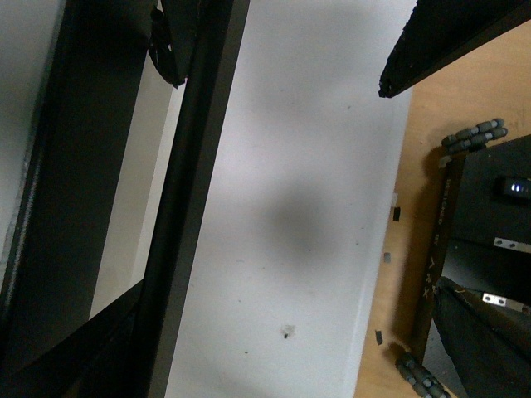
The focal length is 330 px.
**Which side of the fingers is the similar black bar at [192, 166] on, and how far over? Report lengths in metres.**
About 0.025 m left, I think.

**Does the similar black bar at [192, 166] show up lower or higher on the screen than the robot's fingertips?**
In the frame, the similar black bar at [192, 166] appears higher than the robot's fingertips.

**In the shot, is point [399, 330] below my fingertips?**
Yes.

